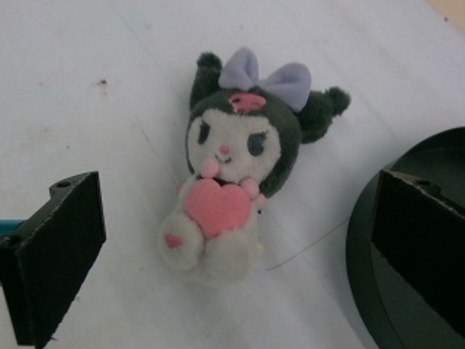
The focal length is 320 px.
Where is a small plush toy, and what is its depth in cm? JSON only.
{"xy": [256, 117], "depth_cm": 15.3}
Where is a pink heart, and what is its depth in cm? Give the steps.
Position in the image: (217, 205)
Edges: (188, 216), (246, 192)
Span in pixels = √((246 - 188)² + (216 - 192)²) = 63 px
Real span ≈ 2.8 cm
Depth = focal length × real span / span in pixels = 320 × 2.8 / 63 = 14.2 cm
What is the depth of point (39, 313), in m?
0.061
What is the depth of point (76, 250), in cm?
7.4
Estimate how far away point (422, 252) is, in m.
0.075
